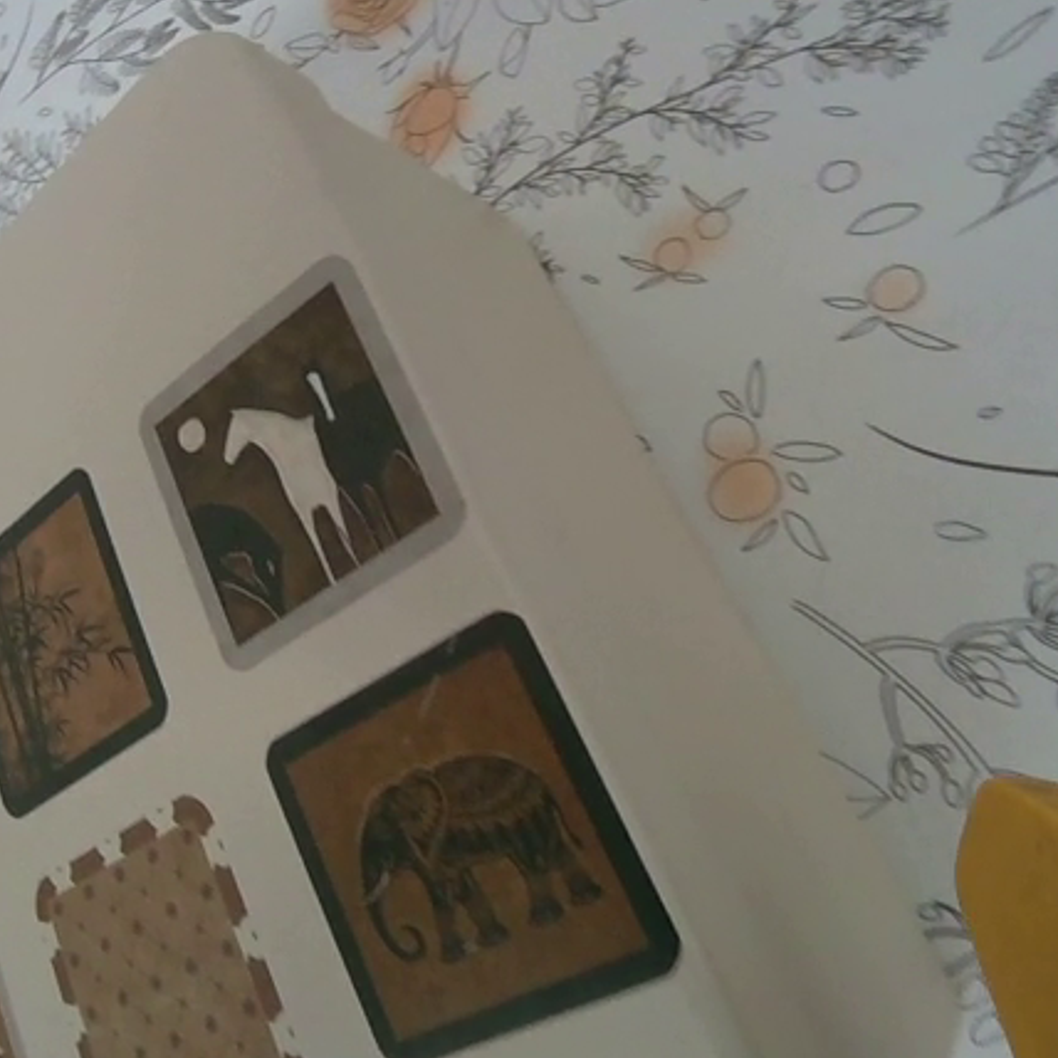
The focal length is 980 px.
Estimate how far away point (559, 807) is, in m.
0.100
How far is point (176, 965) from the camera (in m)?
0.125
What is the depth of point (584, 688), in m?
0.102
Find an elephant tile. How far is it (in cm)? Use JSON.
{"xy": [475, 836], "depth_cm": 10.4}
